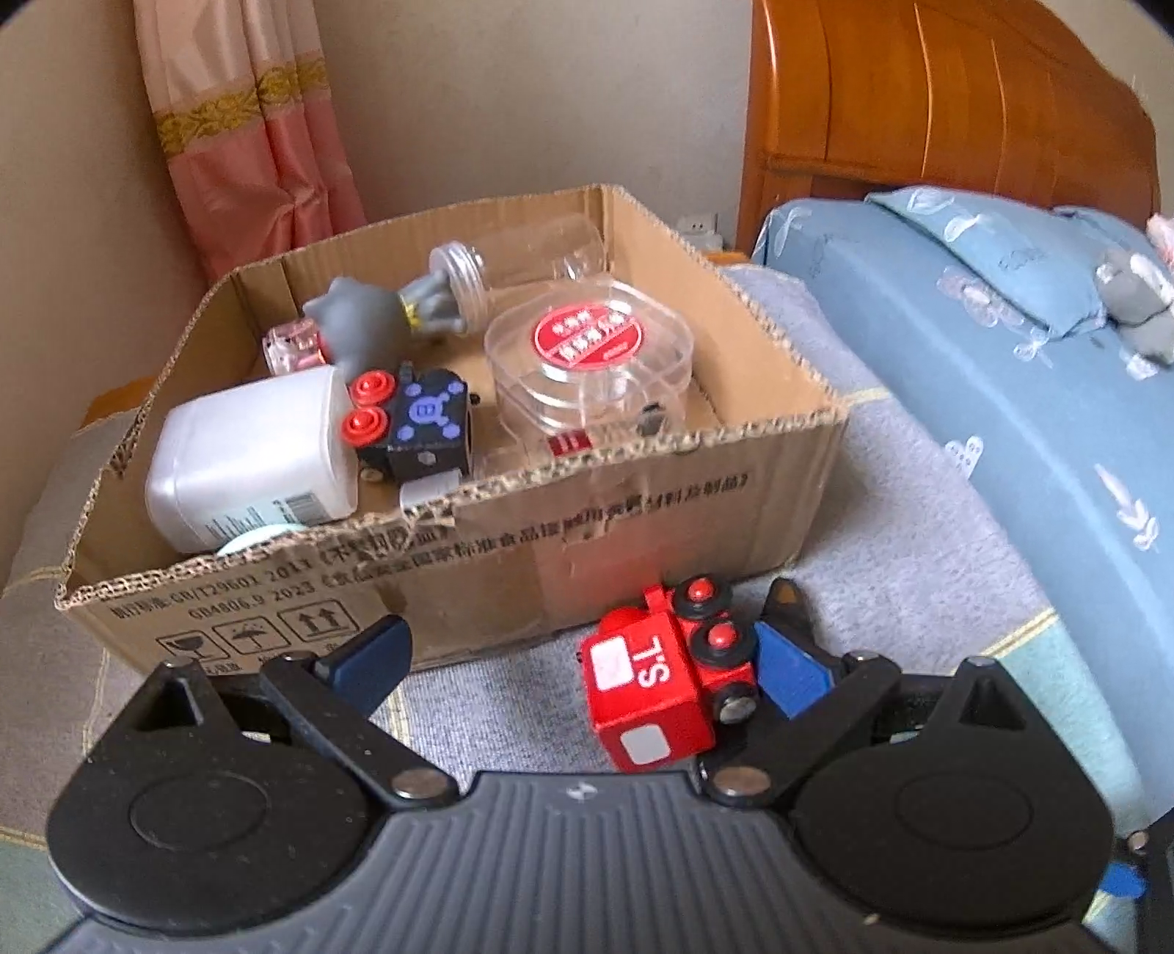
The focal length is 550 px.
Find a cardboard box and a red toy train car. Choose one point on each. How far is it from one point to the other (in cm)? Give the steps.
Cardboard box: at (513, 536), depth ≈ 13.7 cm
Red toy train car: at (654, 684), depth ≈ 13.9 cm
Gap across the image ≈ 5.4 cm
Depth gap = 13.9 - 13.7 = 0.2 cm
Total distance = sqrt(gap across the image^2 + depth gap^2) = sqrt(5.4^2 + 0.2^2) = 5.4 cm
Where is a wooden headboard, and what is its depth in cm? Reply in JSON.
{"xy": [939, 103], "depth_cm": 68.1}
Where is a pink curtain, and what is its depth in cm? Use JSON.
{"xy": [241, 131], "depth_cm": 43.3}
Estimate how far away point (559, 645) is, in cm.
18.4
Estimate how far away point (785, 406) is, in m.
0.174
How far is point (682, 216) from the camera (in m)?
0.997
